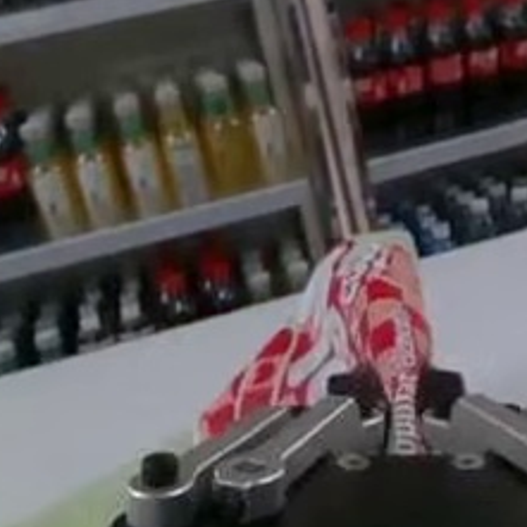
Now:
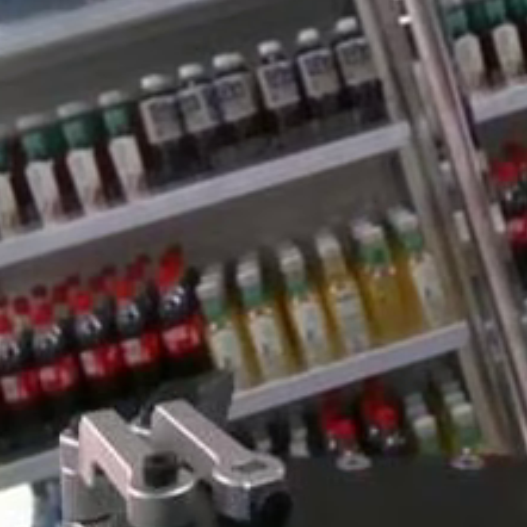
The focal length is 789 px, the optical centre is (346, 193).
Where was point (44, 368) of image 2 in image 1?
out of view
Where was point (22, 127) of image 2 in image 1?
out of view
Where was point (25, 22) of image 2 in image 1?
out of view
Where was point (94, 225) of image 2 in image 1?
out of view
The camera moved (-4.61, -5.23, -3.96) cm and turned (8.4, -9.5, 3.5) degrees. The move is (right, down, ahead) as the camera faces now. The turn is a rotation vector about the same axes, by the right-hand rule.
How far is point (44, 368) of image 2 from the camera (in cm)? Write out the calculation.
Same point in image 1: out of view, so can't triangulate
Depth by eye ≈ 129.1 cm
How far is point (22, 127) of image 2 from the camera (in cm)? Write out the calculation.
Same point in image 1: out of view, so can't triangulate
Depth by eye ≈ 131.8 cm
